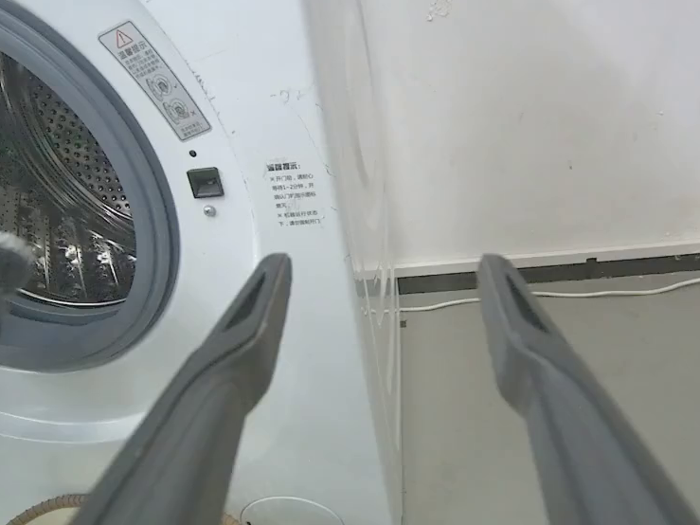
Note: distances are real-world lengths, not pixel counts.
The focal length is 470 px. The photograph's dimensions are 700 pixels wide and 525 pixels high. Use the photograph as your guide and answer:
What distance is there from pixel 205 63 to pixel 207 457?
0.863ft

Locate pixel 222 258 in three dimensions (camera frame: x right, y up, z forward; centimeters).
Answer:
(-10.0, 0.4, 36.9)

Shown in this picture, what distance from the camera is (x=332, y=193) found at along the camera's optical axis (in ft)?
1.02

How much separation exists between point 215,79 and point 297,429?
308 mm

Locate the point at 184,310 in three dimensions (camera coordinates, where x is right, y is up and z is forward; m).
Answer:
(-0.140, -0.040, 0.402)

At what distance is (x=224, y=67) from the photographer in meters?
0.28

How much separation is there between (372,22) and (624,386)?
0.70 metres

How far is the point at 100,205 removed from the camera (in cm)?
62.0

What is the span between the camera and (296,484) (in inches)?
18.79

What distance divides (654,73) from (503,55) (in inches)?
9.95

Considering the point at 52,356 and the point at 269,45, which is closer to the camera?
the point at 269,45

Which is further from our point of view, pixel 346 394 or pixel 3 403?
pixel 3 403

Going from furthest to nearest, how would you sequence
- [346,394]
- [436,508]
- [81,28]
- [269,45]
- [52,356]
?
[436,508] > [52,356] > [346,394] > [81,28] > [269,45]

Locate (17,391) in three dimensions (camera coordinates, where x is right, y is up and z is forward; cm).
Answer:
(-33.2, -12.9, 47.7)

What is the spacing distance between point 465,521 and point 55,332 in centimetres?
51.7

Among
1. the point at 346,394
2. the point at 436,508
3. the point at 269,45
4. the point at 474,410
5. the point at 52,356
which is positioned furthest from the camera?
the point at 474,410

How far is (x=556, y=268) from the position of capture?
0.91m

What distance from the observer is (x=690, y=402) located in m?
0.66

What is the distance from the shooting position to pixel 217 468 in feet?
0.24

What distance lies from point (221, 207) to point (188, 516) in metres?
0.30

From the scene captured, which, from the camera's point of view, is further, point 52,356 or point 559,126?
point 559,126

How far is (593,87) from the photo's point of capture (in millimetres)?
740

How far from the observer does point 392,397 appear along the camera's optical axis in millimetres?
580
